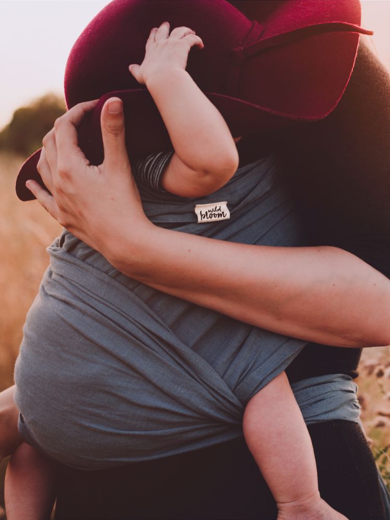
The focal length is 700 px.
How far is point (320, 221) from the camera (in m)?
0.748
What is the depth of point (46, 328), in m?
0.742
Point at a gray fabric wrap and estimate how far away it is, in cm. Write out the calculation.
Location: (157, 346)
Edge pixels: (20, 429), (303, 244)
Span in the image = sqrt((303 - 20)^2 + (429 - 244)^2) = 338 px
True span: about 35.0 cm
Distance = focal length * true span / span in the image = 700 * 35.0 / 338 = 72.5 cm
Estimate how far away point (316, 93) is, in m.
0.695
